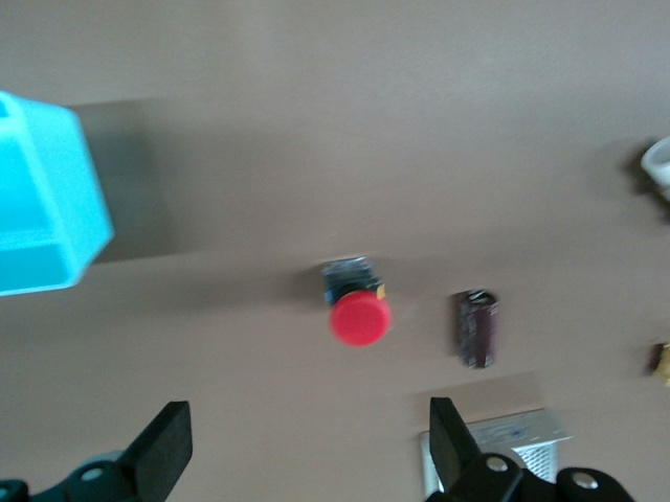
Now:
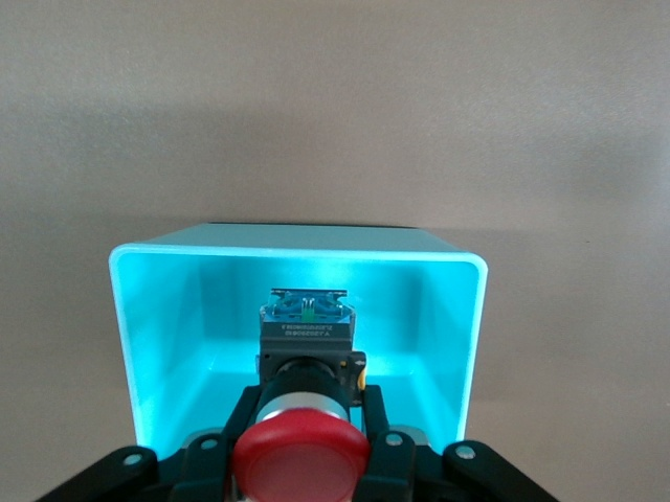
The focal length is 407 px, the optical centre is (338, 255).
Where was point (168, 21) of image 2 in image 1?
out of view
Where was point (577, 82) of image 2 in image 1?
out of view
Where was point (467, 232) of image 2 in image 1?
[110, 107]
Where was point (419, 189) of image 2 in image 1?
[54, 74]
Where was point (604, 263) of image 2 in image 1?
[233, 117]
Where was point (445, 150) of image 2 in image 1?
[62, 36]
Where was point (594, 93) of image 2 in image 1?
out of view
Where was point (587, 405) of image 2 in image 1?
[270, 244]
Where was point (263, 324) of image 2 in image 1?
out of view
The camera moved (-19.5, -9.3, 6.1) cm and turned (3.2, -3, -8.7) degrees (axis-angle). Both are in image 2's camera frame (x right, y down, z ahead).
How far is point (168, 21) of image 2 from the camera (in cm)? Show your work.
In image 1: out of view, so can't triangulate
Depth by eye ≈ 19.3 cm
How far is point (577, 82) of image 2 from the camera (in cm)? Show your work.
In image 1: out of view, so can't triangulate
Depth by eye ≈ 20.1 cm
